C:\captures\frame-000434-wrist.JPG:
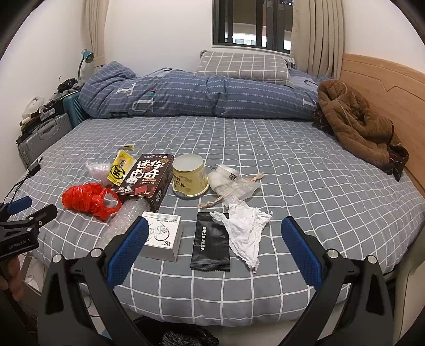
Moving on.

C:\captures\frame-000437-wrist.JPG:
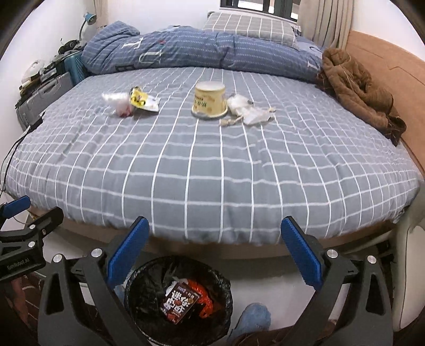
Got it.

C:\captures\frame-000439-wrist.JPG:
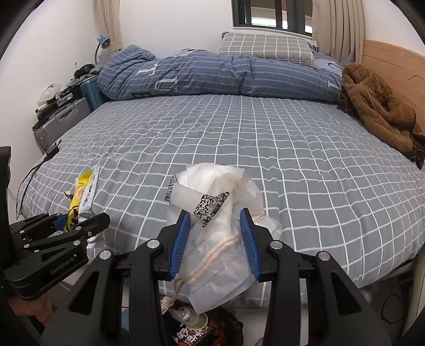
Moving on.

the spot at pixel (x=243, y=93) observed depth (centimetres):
77.8
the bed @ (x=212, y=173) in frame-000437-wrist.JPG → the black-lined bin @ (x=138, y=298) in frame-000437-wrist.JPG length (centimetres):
42.4
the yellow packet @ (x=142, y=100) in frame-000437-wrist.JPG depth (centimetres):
36.0
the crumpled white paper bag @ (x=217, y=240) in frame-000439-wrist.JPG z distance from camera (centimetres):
9.4
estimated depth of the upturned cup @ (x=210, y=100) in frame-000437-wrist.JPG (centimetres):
32.2
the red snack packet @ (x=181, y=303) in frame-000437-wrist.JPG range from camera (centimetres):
40.9
